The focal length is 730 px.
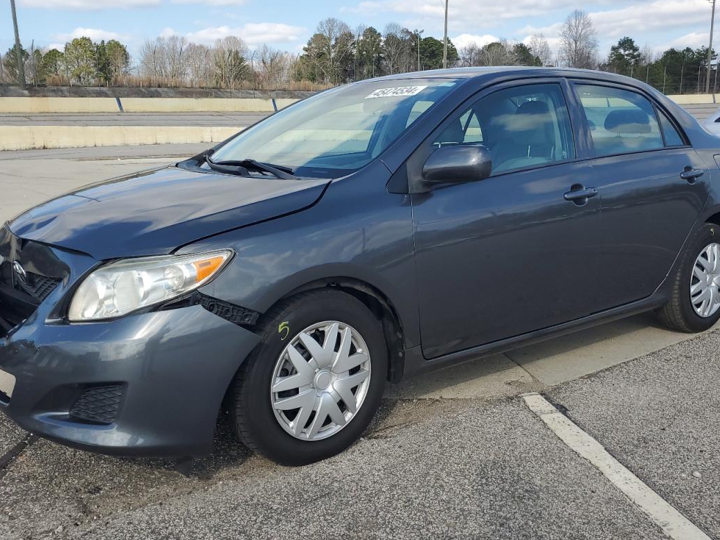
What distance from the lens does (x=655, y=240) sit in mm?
4128

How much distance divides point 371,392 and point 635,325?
2.54 meters

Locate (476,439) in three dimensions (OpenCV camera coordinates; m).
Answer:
(0.51, 0.75, 3.23)

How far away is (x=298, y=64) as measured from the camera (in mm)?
69743

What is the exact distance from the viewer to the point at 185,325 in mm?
2530

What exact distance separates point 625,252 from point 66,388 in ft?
9.47

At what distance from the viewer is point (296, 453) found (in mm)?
2915

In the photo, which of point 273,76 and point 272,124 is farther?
point 273,76

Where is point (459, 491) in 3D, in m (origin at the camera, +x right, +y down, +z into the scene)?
(0.38, 0.85, 2.80)

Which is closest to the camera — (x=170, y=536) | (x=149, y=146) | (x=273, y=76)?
(x=170, y=536)

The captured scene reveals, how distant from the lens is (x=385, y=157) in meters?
3.17

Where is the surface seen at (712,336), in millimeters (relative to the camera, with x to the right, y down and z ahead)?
(2233, 422, 4640)

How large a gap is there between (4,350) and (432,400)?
1.97 m

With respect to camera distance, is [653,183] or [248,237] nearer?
[248,237]

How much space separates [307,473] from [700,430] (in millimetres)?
1800

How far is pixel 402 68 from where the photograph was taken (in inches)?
3106

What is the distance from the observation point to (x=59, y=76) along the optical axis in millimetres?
46491

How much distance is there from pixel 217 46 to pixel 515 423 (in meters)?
60.3

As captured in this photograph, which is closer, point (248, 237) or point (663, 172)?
point (248, 237)

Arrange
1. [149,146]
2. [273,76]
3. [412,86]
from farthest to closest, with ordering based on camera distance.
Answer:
[273,76], [149,146], [412,86]

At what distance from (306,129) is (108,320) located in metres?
1.75

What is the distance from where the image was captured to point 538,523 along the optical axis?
8.49ft

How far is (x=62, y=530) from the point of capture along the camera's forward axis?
2546 millimetres
